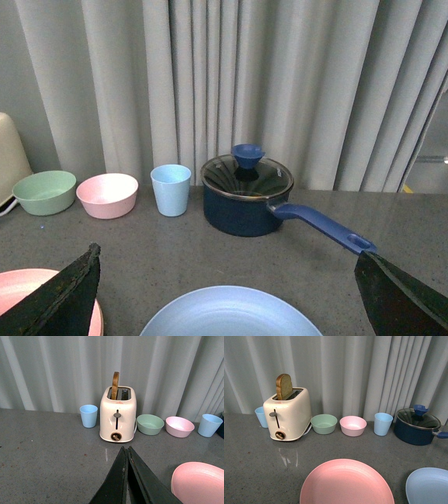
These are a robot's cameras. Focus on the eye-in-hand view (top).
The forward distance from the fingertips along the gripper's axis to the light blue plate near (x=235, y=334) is 16 cm.
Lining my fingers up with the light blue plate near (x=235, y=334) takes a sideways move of 4 cm right.
